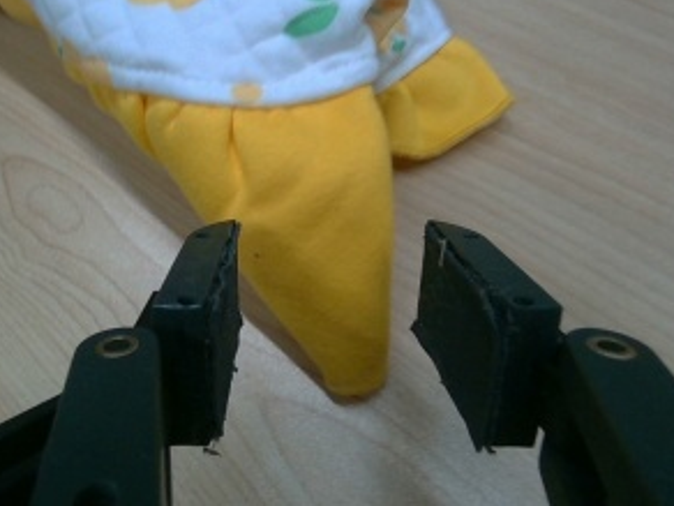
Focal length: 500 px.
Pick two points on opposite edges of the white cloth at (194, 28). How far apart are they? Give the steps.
True size ≈ 13.2 cm
Edges: (47, 28), (448, 28)
Apparent size = 448 − 47 = 401 px
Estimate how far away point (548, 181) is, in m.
0.160
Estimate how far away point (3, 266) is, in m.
0.153
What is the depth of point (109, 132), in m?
0.182
